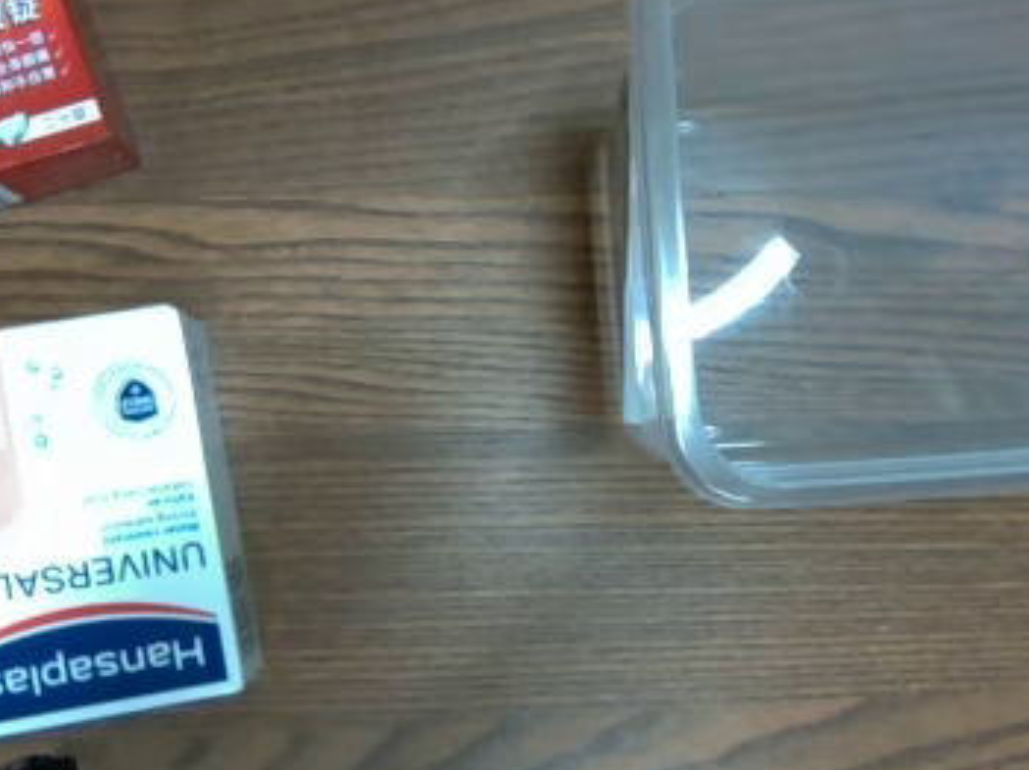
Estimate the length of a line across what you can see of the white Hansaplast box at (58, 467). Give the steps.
True size ≈ 10.4 cm
Opposite edges: (35, 329), (99, 714)
Size in pixels = √((99 - 35)² + (714 - 329)²) = 390 px
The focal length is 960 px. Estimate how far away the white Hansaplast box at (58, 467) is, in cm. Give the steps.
Distance from the camera = focal length × true size / size in pixels = 960 × 10.4 / 390 = 25.6 cm
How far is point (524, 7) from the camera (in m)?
0.298
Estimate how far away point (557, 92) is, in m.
0.299
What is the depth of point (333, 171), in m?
0.292
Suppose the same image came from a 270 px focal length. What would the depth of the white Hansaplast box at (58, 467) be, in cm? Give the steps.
Distance from the camera = focal length × true size / size in pixels = 270 × 10.4 / 390 = 7.2 cm
